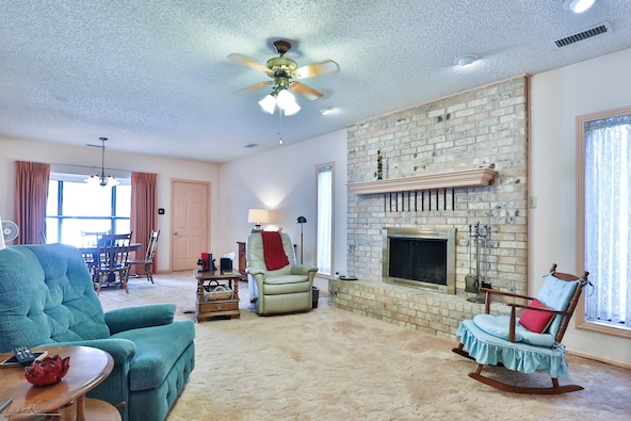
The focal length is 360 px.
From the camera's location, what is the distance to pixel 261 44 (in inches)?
117

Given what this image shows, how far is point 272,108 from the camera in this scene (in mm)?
3158

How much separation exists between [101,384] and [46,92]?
3.69m

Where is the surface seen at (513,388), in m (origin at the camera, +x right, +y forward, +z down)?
(1.37, 2.50, 1.23)

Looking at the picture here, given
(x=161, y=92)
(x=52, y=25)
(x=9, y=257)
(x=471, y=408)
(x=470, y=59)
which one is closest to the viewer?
(x=9, y=257)

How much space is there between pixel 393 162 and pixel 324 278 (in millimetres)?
2281

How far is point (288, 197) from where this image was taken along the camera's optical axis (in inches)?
266

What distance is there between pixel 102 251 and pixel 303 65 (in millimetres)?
4441

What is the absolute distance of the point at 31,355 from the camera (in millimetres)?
1462

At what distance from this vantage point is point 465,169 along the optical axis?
12.8ft

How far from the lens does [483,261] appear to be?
12.5 ft

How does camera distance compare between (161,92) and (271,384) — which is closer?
(271,384)

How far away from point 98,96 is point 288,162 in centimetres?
329

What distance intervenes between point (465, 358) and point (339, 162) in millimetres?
3409

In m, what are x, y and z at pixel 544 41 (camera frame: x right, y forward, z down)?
(1.82, 2.91, -1.35)

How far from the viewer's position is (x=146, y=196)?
7773 mm

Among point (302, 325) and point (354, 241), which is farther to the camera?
point (354, 241)

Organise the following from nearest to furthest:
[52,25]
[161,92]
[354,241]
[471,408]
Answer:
[471,408] < [52,25] < [161,92] < [354,241]

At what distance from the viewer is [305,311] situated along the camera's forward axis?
4668mm

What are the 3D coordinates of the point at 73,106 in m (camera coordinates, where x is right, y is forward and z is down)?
(-3.03, 4.53, -1.31)

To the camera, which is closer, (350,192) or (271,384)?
(271,384)

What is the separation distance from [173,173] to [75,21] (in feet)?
19.1

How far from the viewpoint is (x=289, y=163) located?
22.1 feet
